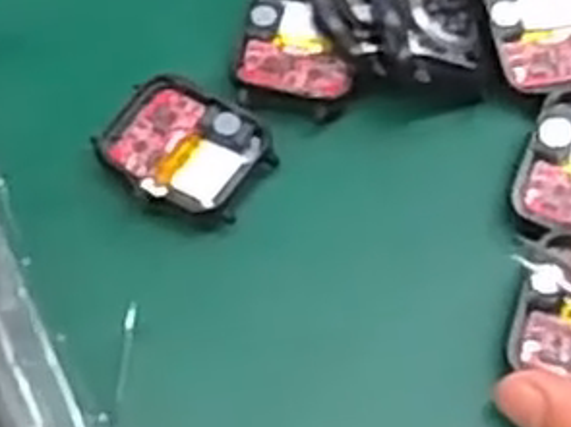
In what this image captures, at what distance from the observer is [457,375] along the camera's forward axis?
0.347m

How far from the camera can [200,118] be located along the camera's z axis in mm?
374

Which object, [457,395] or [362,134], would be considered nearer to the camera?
[457,395]

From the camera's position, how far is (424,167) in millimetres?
374

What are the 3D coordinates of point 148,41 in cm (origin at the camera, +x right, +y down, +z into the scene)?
(-4.1, -5.2, 38.6)

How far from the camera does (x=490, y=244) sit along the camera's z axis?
0.363m

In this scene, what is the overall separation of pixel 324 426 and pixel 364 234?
0.185 feet

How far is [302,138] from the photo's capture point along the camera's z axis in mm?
375

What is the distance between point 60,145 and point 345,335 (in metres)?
0.096

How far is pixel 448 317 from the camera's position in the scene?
1.165 ft

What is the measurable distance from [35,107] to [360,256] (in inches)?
4.05

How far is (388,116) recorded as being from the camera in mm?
382

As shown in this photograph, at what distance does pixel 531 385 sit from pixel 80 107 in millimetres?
147

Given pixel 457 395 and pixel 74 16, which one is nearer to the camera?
pixel 457 395

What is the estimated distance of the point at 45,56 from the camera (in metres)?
0.382

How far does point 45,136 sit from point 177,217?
0.046 meters

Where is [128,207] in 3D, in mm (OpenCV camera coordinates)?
(-44, -2, 361)

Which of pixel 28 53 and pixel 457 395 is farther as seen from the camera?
pixel 28 53

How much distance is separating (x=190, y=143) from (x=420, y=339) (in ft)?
0.275

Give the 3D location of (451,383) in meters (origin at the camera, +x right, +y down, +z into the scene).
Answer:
(0.043, 0.044, 0.346)

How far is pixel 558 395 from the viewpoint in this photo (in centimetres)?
32.5
